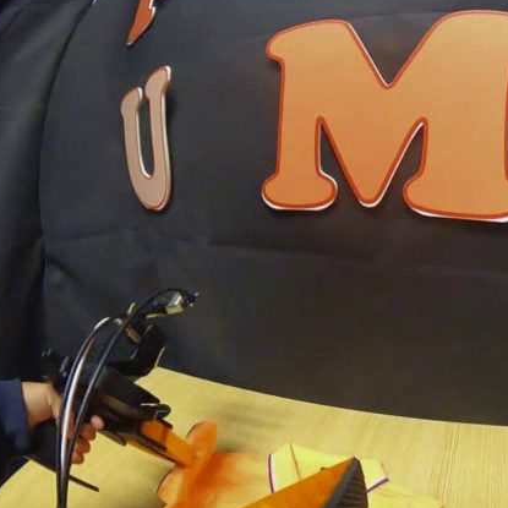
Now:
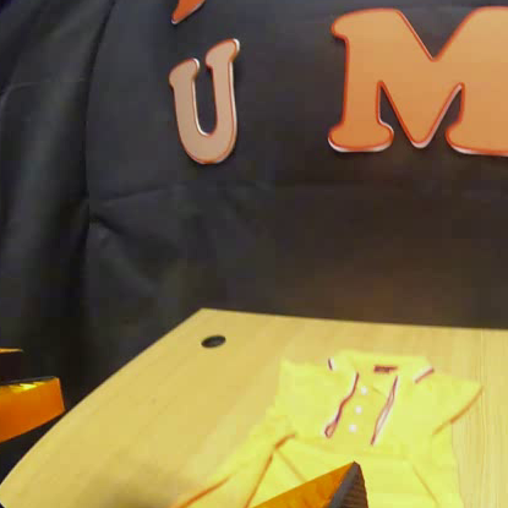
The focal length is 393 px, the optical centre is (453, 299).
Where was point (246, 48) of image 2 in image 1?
[179, 75]
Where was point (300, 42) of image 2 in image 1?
[234, 66]
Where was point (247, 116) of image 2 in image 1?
[180, 159]
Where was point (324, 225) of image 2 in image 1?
[267, 295]
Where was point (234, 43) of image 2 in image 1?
[166, 70]
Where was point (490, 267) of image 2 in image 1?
[463, 356]
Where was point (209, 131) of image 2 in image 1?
[150, 172]
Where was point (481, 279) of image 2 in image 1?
[452, 369]
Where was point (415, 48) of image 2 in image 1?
[365, 70]
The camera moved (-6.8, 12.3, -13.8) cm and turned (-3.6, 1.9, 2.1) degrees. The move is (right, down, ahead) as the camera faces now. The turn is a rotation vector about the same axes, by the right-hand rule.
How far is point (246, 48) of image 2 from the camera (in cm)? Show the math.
In image 1: (179, 75)
Lens distortion: too large to triangulate
Depth ≈ 50.3 cm
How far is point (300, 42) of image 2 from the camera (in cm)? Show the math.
In image 1: (234, 66)
Lens distortion: too large to triangulate
Depth ≈ 50.0 cm
